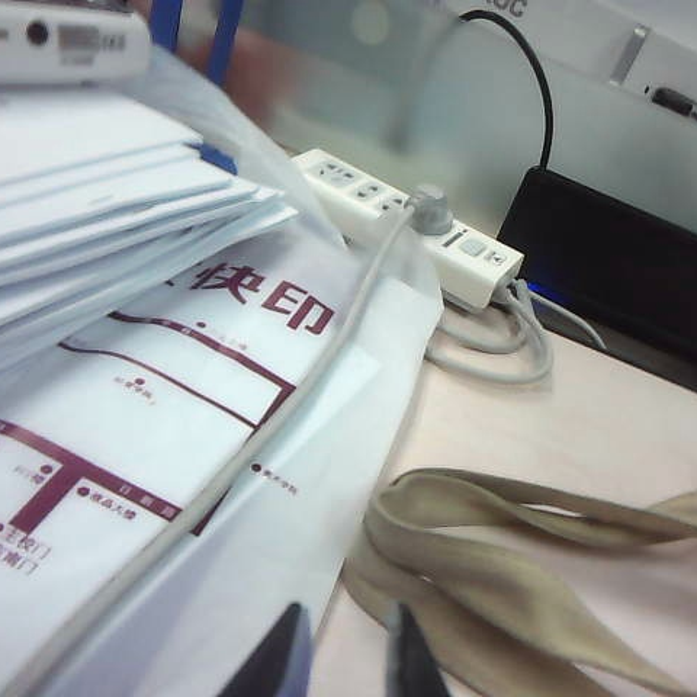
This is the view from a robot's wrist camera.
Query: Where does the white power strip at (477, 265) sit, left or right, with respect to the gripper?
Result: right
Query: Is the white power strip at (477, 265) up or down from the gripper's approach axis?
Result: down
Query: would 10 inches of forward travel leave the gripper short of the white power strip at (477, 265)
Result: yes
